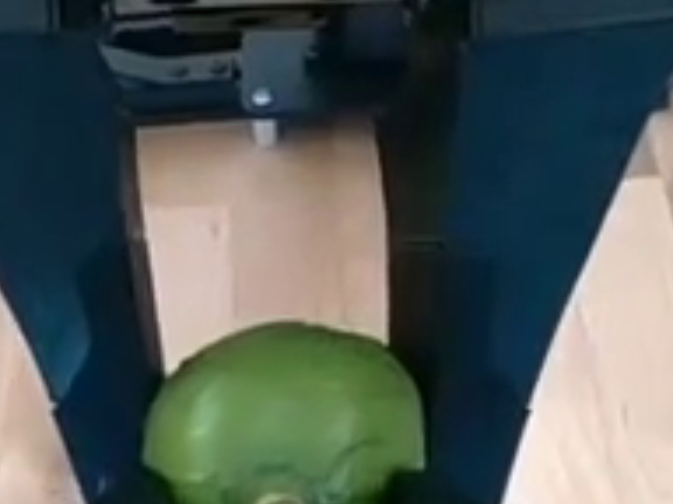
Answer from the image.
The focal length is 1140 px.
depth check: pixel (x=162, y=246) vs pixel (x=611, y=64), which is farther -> pixel (x=162, y=246)
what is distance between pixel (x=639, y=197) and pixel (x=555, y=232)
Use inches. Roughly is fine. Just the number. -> 16
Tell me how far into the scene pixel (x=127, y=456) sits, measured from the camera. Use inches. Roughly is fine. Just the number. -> 5
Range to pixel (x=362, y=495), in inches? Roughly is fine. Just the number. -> 4
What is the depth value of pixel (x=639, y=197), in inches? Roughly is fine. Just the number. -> 21
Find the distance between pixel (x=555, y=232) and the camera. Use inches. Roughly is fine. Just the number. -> 5
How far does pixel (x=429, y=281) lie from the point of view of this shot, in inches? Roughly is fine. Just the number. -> 5
